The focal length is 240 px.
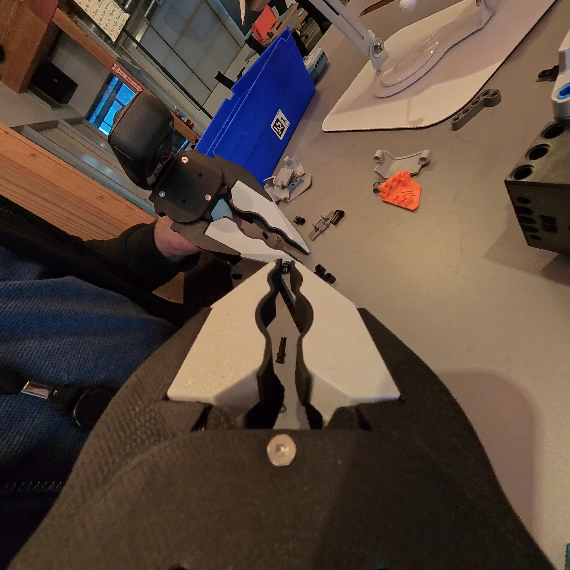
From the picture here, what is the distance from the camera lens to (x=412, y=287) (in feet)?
0.552

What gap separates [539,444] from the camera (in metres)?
0.101

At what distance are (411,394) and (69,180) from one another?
860 mm

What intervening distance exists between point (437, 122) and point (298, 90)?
327 millimetres

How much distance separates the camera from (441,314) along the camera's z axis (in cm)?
14.8

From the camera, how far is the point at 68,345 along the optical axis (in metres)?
0.225

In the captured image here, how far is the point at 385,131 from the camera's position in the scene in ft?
0.877

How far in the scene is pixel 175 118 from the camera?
4039 millimetres

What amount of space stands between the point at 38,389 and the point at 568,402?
1.080 feet

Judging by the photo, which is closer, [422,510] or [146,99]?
[422,510]

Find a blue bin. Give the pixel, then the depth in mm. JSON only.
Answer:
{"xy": [262, 101], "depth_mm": 394}

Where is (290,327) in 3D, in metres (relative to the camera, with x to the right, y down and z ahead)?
(0.005, 0.041, 0.231)

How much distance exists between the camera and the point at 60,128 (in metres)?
3.852

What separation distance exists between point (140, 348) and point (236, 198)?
0.654ft

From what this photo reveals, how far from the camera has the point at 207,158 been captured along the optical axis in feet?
0.770

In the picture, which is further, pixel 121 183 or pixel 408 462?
pixel 121 183

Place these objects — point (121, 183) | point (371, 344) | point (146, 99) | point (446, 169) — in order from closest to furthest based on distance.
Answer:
1. point (371, 344)
2. point (146, 99)
3. point (446, 169)
4. point (121, 183)

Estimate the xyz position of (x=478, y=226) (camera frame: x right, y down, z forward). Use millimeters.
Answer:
(126, -38, 156)
